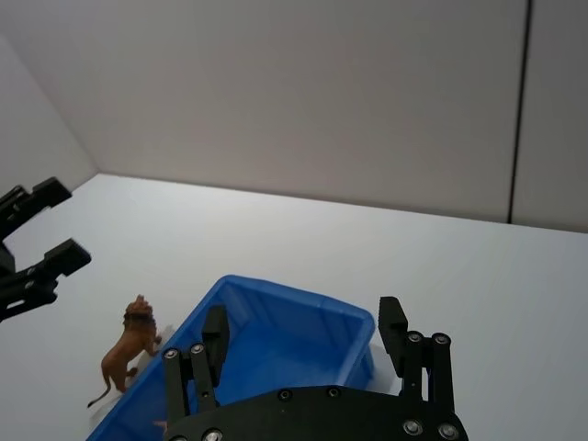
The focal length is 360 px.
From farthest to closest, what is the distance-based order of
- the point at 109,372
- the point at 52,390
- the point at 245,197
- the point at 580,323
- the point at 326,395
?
the point at 245,197
the point at 52,390
the point at 109,372
the point at 580,323
the point at 326,395

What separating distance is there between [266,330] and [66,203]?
703 millimetres

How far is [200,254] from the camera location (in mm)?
564

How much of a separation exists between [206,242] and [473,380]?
41.6 cm

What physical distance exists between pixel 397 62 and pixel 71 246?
1.163 feet

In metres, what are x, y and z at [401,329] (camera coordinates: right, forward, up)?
(0.049, 0.162, -0.049)

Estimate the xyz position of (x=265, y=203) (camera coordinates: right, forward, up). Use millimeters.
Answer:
(-45, 616, 30)

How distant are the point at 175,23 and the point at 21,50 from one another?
1.679ft

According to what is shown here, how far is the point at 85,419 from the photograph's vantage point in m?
0.393

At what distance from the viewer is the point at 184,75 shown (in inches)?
22.47

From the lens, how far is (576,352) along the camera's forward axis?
12.03 inches

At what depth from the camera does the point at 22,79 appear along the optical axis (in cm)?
80.8

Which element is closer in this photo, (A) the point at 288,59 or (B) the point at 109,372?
(B) the point at 109,372

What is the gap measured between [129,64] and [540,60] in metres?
0.600

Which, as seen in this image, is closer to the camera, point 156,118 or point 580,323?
point 580,323

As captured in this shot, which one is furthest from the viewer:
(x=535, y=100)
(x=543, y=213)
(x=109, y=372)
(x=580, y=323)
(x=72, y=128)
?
(x=72, y=128)

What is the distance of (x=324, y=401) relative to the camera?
0.367 ft

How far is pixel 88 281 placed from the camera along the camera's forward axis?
0.594 metres

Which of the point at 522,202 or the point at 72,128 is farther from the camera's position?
the point at 72,128

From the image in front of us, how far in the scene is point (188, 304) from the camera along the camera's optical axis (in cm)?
48.8

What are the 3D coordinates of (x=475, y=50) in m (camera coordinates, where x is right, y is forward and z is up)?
(0.176, 0.342, 0.163)

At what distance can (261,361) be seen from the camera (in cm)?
38.1

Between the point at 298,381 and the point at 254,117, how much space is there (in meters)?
0.381
